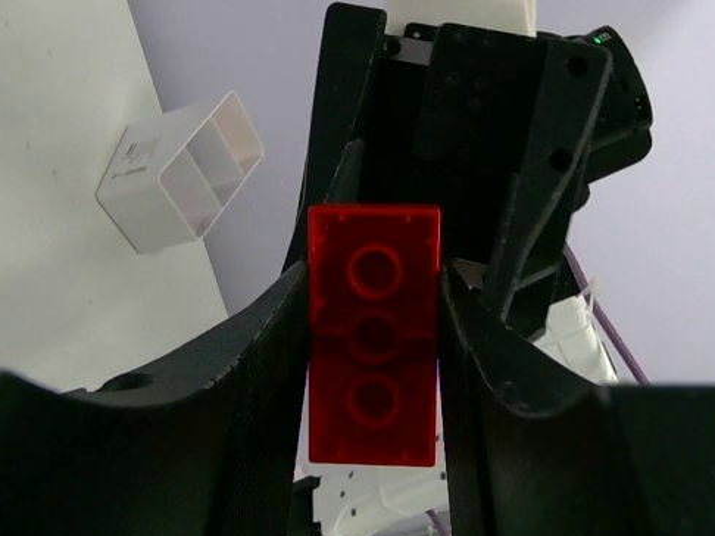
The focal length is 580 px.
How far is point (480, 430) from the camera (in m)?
0.072
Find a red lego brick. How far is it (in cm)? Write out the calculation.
Pixel: (374, 252)
Edges: (374, 205), (374, 464)
Apparent size = 464 - 205 = 259 px
Actual size ≈ 6.4 cm
Depth = focal length × actual size / apparent size = 580 × 6.4 / 259 = 14.3 cm
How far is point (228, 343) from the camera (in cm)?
9.1
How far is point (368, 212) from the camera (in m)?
0.135
